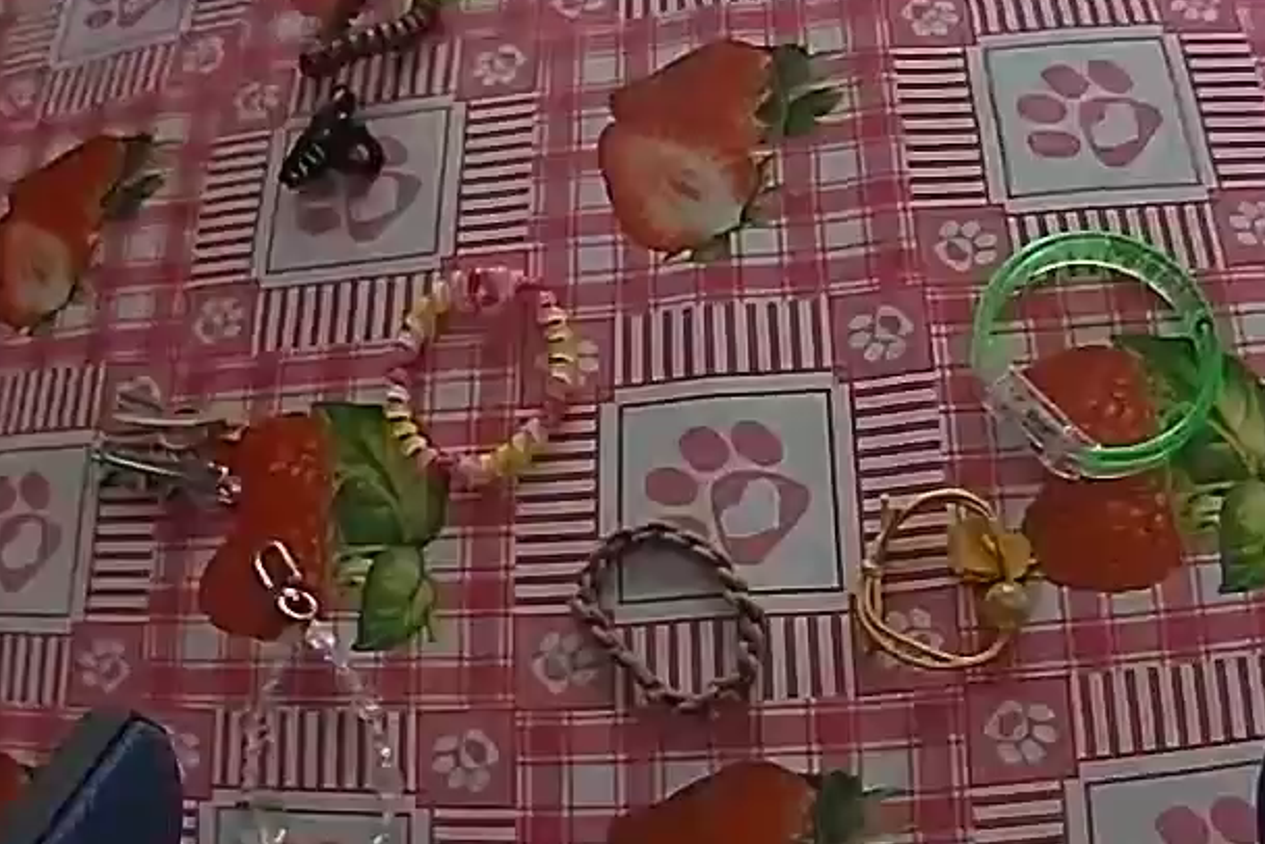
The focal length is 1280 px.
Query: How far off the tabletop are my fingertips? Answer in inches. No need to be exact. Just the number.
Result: 9
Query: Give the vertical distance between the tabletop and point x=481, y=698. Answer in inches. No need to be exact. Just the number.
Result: 0
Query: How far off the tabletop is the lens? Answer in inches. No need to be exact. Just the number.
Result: 14
